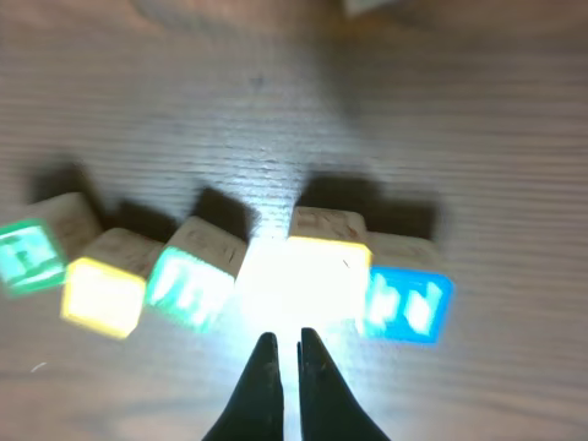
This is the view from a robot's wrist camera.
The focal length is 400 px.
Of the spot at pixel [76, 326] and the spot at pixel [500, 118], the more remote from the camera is the spot at pixel [76, 326].
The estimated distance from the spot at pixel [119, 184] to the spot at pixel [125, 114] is 32 millimetres.
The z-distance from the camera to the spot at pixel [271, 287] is 189 millimetres.
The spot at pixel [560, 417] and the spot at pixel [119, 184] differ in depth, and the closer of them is the spot at pixel [119, 184].
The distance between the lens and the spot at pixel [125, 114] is 162 millimetres.
